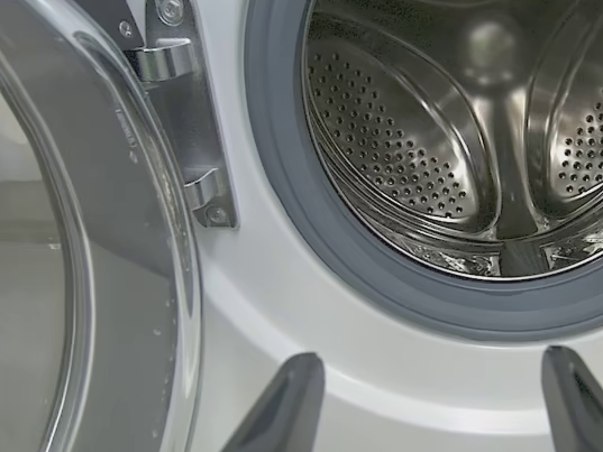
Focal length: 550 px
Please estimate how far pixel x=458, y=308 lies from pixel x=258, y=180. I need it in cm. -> About 16.0 centimeters.
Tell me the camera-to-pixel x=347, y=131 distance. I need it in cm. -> About 67.7 centimeters.
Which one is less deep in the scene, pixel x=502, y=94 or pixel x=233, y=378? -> Pixel x=233, y=378.
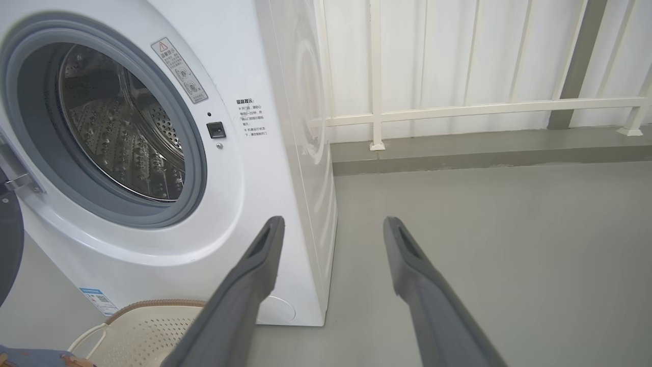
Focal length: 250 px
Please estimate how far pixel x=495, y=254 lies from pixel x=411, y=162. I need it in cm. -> About 48.1 centimeters.
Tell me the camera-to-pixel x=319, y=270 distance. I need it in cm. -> About 50.0 centimeters.
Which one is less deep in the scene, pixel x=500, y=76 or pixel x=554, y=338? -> Pixel x=554, y=338.
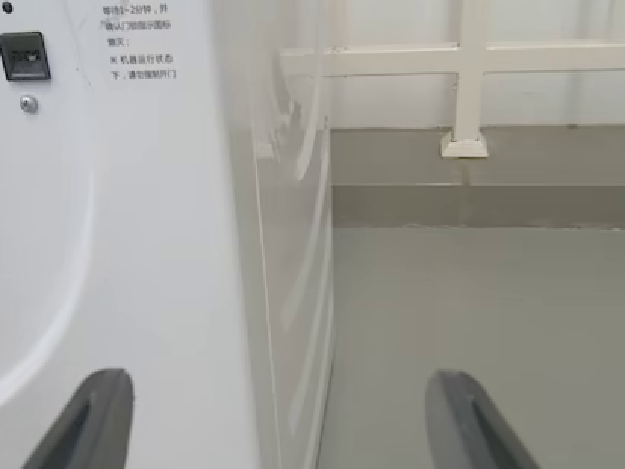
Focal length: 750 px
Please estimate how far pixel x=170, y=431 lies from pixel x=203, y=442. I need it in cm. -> About 1.9 centimeters.
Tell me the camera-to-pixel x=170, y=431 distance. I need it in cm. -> About 40.7 centimeters.
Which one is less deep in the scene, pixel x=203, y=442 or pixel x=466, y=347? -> Pixel x=203, y=442.
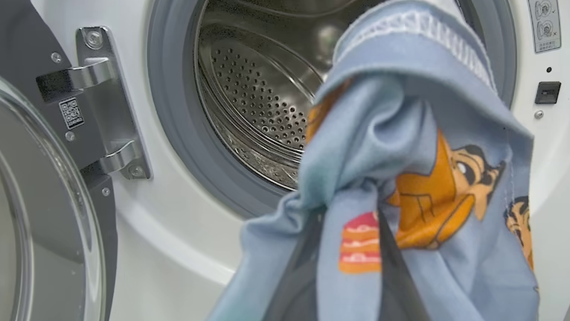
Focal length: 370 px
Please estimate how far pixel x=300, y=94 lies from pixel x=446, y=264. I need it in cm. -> About 59.0 centimeters.
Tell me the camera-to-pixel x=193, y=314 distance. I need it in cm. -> About 43.0 centimeters.
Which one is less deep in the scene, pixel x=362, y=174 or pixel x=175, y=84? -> Pixel x=362, y=174.
